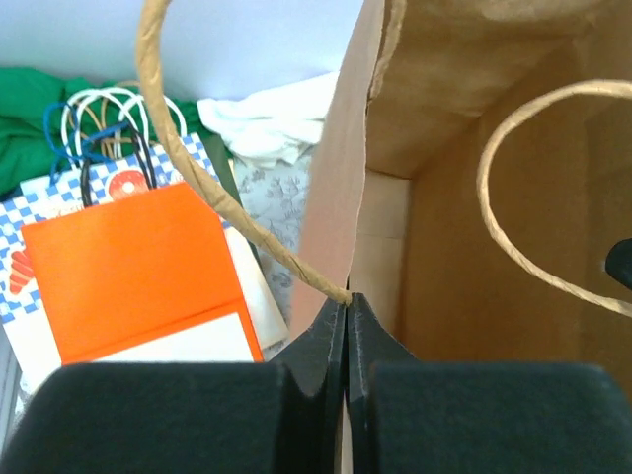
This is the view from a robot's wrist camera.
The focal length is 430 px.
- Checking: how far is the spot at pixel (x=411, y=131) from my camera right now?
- 35.4 centimeters or so.
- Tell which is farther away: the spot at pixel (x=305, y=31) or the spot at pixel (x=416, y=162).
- That would be the spot at pixel (x=305, y=31).
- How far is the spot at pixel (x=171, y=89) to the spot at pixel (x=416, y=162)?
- About 39.0 centimeters apart.
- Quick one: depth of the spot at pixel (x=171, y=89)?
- It's roughly 61.7 centimeters from the lens.
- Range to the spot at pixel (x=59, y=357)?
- The spot at pixel (x=59, y=357) sits about 49.3 centimeters away.
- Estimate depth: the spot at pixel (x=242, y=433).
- Around 3.1 centimeters.
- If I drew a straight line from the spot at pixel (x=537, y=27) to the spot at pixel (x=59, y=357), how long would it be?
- Straight line: 54.6 centimeters.
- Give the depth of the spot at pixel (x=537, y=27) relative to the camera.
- It's about 21.8 centimeters away.
